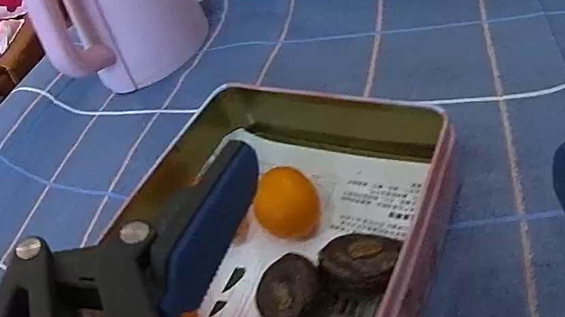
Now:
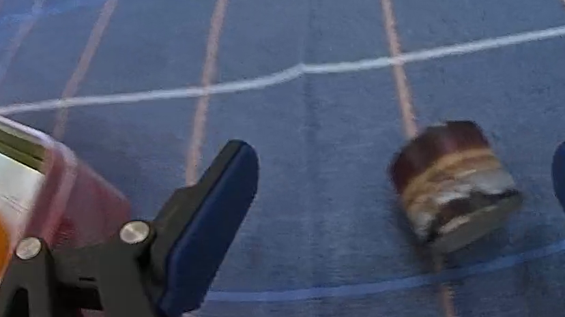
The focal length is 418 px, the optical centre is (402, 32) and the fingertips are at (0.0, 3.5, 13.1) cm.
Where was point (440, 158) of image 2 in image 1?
out of view
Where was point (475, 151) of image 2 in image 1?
out of view
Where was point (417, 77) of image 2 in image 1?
out of view
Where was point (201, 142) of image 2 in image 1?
[511, 127]
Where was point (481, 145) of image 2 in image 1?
out of view
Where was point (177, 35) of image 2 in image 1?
[459, 63]
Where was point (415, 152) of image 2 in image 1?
out of view
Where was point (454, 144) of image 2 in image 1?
out of view
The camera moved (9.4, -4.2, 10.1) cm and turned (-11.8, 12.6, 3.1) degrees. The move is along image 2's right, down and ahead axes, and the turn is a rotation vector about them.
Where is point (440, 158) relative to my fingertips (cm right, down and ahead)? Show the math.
In image 1: out of view, so can't triangulate
Estimated depth: about 11.4 cm
Right of the camera: about 1.1 cm
Down from the camera: about 3.6 cm
Offset = (right, down, depth) - fingertips = (1.1, 3.6, 11.4) - (0.0, 3.5, 13.1) = (1.1, 0.1, -1.7) cm
If I closed now, would that point be between the fingertips? yes
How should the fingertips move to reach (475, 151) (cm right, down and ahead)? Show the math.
In image 1: out of view, so can't triangulate
Estimated depth: about 11.8 cm
Right of the camera = (x - centre x) * depth / focal length = (475 - 402) * 11.8 / 418 = 2.1 cm
Down from the camera = (y - centre y) * depth / focal length = (151 - 32) * 11.8 / 418 = 3.4 cm
Offset = (right, down, depth) - fingertips = (2.1, 3.4, 11.8) - (0.0, 3.5, 13.1) = (2.1, -0.1, -1.3) cm
If I closed now, would that point be between the fingertips? maybe
